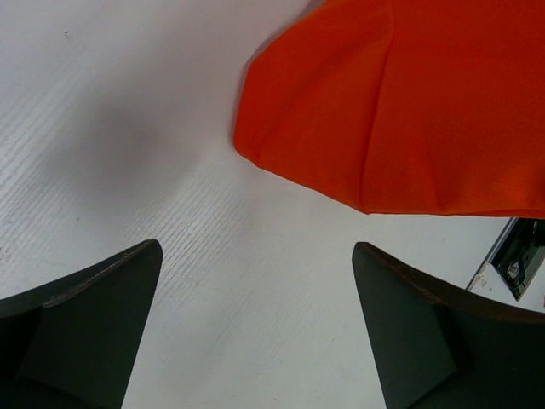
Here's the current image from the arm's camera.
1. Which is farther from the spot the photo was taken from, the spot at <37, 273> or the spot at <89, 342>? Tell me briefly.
The spot at <37, 273>, by depth.
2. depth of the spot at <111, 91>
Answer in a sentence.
The spot at <111, 91> sits about 20.4 centimeters away.
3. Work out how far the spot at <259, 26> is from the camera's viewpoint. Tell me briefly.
Roughly 23.8 centimeters.
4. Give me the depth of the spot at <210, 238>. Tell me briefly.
Somewhere near 25.5 centimeters.
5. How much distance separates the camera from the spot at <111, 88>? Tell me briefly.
20.4 centimeters or so.
